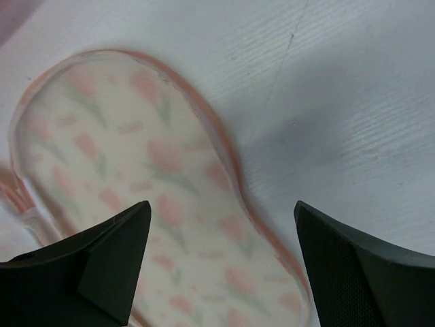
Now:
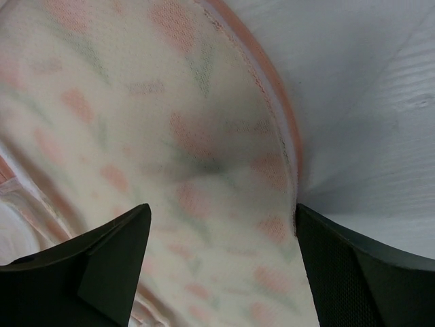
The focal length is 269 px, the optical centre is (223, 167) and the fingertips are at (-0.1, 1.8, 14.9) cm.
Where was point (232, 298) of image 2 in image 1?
[211, 306]
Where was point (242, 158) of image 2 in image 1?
[197, 169]
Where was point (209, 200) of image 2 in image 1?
[181, 208]
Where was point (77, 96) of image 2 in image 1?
[85, 139]
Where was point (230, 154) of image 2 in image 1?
[189, 167]
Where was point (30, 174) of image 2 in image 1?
[47, 204]
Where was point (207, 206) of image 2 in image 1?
[180, 213]
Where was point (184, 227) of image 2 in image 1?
[165, 237]
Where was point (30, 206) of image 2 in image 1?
[43, 229]
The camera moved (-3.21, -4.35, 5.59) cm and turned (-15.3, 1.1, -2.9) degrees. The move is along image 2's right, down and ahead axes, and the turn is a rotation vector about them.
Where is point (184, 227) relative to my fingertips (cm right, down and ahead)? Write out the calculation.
Match in image 1: (165, 237)
Lens distortion: small
With the camera's turn undone = (165, 237) rotated by (15.3, -1.1, 2.9) degrees = (160, 161)
Disparity in y = 161 - 227 = -66 px
Pixels from centre = 161 - 167 = -6 px
Depth = (focal length * move down - pixels from centre * move ahead) / disparity = (269 * (-4.35) - (-6) * 5.59) / (-66) = (-1170.15 - (-33.54)) / (-66) = -1136.61 / (-66) = 17.2 cm
Right of the camera = (x - centre x) * depth / focal length = (184 - 223) * 17.2 / 269 = -2.5 cm
Down from the camera = (y - centre y) * depth / focal length = (227 - 167) * 17.2 / 269 = 3.8 cm
From the fingertips = (right, down, depth) - fingertips = (-2.5, 3.8, 17.2) - (-0.1, 1.8, 14.9) = (-2.4, 2.0, 2.3) cm
Would the fingertips close on that exact spot? no
